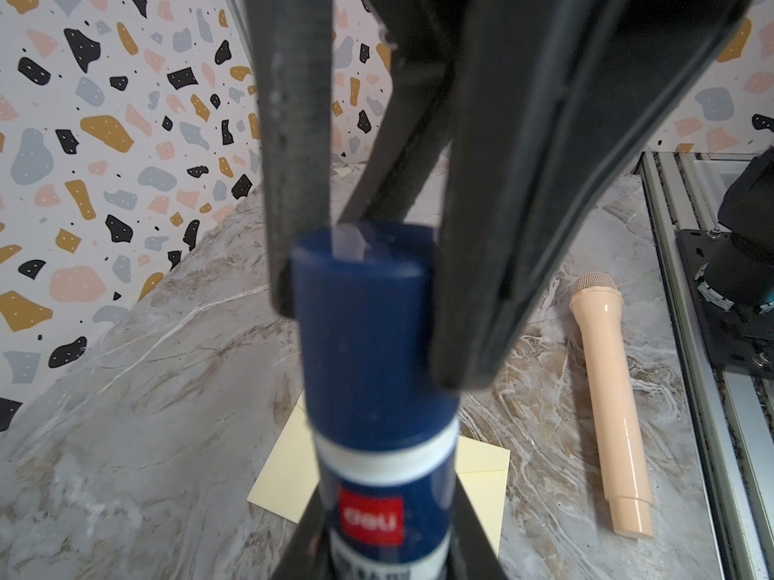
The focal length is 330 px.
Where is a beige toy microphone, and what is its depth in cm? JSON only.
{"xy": [598, 300], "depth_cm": 34.1}
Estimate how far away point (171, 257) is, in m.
0.580
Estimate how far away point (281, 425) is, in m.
0.348
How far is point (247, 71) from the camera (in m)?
0.663
